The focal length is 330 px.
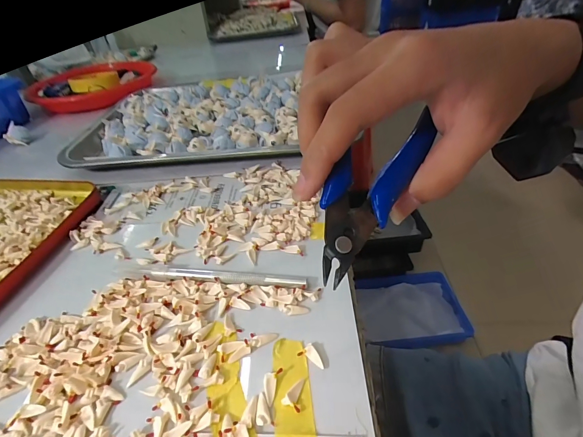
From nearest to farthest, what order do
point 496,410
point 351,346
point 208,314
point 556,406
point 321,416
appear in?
point 321,416, point 351,346, point 208,314, point 556,406, point 496,410

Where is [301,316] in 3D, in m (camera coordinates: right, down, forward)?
(0.006, 0.064, 0.213)

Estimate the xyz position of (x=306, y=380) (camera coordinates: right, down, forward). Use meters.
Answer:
(0.008, 0.090, 0.181)

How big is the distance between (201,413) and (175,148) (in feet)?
0.917

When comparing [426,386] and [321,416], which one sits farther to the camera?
[426,386]

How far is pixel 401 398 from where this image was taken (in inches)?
12.68

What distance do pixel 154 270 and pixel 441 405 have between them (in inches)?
11.42

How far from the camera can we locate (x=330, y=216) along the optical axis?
0.153m

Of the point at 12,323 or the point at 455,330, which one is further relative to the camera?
the point at 455,330

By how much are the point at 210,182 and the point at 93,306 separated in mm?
165

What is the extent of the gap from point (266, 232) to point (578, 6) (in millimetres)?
1775

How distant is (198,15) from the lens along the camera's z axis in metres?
0.931

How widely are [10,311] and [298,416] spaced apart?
22.8cm

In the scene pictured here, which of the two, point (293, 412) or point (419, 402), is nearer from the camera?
point (293, 412)

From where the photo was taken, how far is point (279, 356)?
0.193 m

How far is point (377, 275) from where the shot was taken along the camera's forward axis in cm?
113.2

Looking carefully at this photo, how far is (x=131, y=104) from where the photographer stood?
492 millimetres

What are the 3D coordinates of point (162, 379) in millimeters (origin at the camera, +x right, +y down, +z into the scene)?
(-72, 90, 184)

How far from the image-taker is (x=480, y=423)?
295 mm

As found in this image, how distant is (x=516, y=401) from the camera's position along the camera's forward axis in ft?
0.987

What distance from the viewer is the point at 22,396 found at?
191 mm

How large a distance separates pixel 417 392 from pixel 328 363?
0.193 metres

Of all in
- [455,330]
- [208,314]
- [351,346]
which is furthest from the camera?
[455,330]
